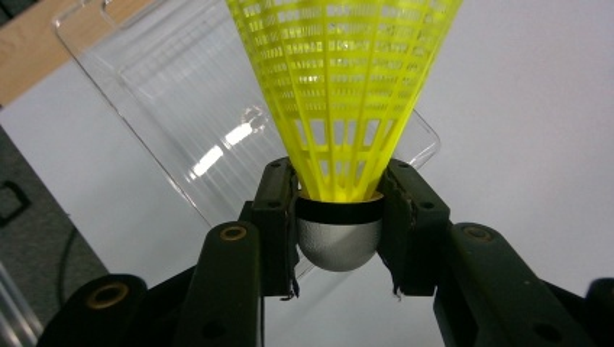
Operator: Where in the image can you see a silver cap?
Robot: (x=339, y=242)
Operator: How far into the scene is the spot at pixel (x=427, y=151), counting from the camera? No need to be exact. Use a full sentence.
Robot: The distance from the camera to the spot at pixel (x=427, y=151) is 29 cm.
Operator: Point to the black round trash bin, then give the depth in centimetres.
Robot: I can't answer that: there isn't a black round trash bin in the photo.
